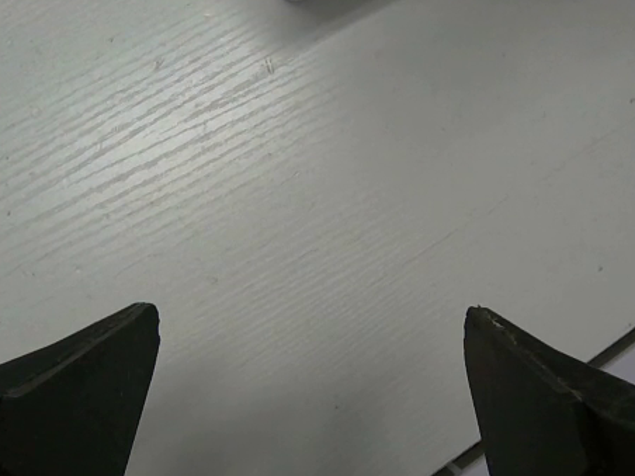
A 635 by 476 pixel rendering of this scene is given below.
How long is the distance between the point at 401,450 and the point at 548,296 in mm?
105

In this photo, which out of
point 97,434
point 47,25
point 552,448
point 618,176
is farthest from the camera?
point 618,176

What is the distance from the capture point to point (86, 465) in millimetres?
107

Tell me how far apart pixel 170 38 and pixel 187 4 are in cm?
1.7

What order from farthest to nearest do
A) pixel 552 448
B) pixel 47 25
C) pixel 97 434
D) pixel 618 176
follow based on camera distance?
pixel 618 176 → pixel 47 25 → pixel 97 434 → pixel 552 448

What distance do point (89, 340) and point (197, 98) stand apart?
0.155m

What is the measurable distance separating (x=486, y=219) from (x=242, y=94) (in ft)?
0.424

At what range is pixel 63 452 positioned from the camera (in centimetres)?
9.9

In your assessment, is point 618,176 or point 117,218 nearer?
point 117,218

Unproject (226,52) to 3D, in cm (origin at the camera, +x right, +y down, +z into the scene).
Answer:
(-4.0, -8.2, 24.7)

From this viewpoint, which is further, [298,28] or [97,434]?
[298,28]

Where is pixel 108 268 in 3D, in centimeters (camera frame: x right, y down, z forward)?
(-8.9, 1.3, 23.5)

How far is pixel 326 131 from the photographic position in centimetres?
25.4

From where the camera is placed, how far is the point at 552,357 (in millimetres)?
103

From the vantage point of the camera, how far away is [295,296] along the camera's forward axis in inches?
9.79

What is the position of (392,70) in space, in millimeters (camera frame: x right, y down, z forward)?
(35, -78, 261)

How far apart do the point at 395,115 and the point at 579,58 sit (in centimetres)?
10.4

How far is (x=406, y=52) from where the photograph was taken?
262 millimetres

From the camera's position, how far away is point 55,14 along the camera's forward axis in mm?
236

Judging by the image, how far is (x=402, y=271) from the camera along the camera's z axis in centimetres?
25.8

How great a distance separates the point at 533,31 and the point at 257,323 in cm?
19.7

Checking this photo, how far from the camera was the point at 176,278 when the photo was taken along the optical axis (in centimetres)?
24.0

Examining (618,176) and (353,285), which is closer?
(353,285)
